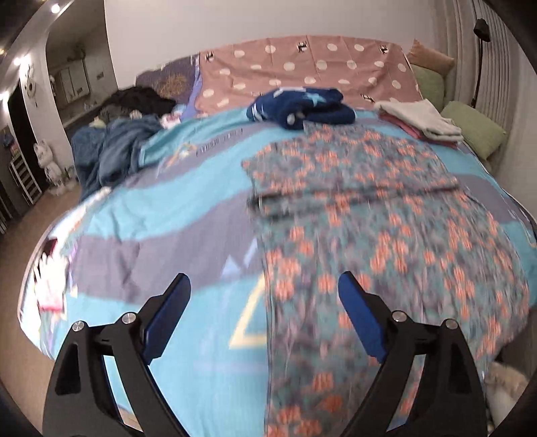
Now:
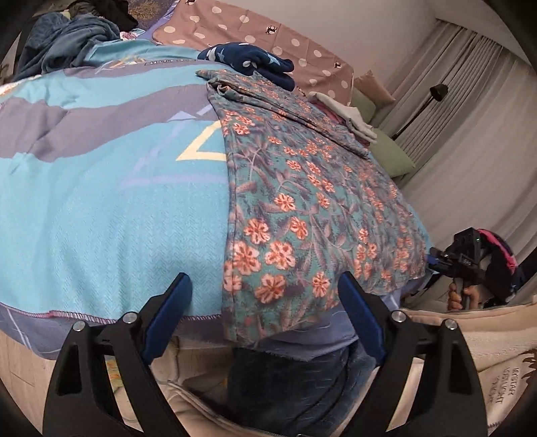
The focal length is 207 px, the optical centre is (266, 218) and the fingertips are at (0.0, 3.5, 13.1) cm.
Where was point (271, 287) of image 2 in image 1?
out of view
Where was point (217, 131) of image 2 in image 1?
[260, 301]
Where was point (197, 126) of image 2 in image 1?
[242, 294]
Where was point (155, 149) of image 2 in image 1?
[212, 329]
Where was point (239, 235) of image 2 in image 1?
[272, 421]
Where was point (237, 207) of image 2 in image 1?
[271, 404]
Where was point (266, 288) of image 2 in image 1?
out of view
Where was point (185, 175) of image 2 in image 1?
[237, 365]
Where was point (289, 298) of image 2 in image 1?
out of view
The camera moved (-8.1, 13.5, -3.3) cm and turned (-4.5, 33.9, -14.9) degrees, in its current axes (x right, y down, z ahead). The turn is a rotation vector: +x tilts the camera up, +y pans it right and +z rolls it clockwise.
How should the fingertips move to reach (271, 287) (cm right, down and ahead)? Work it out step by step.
Same point in image 1: out of view, so can't triangulate
Depth ≈ 12.3 cm
Right of the camera = (x − centre x) × depth ÷ focal length = (271 − 266) × 12.3 ÷ 207 = 0.3 cm
Down from the camera = (y − centre y) × depth ÷ focal length = (287 − 218) × 12.3 ÷ 207 = 4.1 cm
From the fingertips = (right, down, depth) − fingertips = (0.3, 4.1, 12.3) − (0.0, 3.5, 13.1) = (0.3, 0.6, -0.8) cm
If I closed now, would that point be between the fingertips? yes
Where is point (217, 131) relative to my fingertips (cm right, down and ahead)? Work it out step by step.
Same point in image 1: (260, 301)
Lens distortion: too large to triangulate
Depth ≈ 19.0 cm
Right of the camera ≈ -4.8 cm
Down from the camera ≈ -8.7 cm
From the fingertips = (right, down, depth) − fingertips = (-4.8, -8.7, 19.0) − (0.0, 3.5, 13.1) = (-4.8, -12.2, 5.9) cm
If I closed now, would that point be between the fingertips? no
